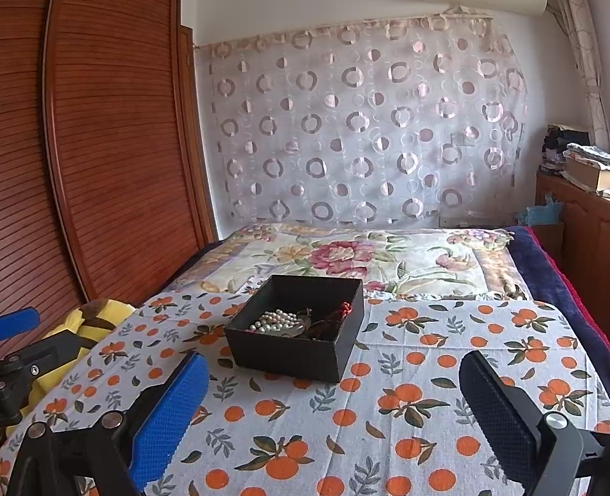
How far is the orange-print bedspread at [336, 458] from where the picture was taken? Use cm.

Estimated at 21.2 cm.

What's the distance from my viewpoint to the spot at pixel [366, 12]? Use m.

It's 1.677 m away.

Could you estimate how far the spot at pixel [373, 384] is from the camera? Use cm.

28.5 cm or so.

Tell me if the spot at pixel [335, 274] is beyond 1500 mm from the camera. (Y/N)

N

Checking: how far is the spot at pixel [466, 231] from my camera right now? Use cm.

132.9 cm.

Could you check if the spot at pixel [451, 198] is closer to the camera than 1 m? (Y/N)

N

